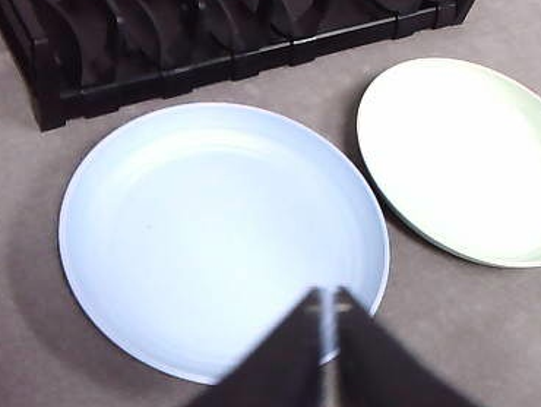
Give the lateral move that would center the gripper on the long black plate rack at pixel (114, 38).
For the long black plate rack at pixel (114, 38): 14 cm to the left.
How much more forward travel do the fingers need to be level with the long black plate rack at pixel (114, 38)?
32 cm ahead.
